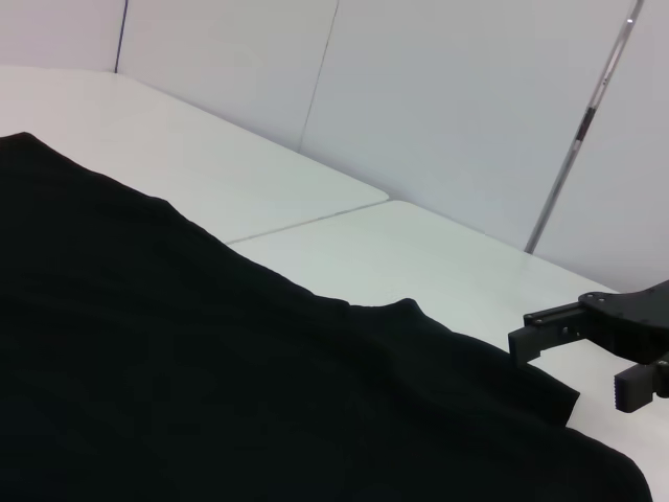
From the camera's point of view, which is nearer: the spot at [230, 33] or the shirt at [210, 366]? The shirt at [210, 366].
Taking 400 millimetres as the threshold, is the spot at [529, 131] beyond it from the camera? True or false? True.
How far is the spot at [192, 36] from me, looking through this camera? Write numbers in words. One thousand thirty-five millimetres.
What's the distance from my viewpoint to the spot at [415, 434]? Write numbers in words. Three hundred ninety-one millimetres.
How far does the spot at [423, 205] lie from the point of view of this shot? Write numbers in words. Nine hundred eighteen millimetres.
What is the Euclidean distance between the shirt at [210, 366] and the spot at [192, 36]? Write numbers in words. Seven hundred seventy-nine millimetres.
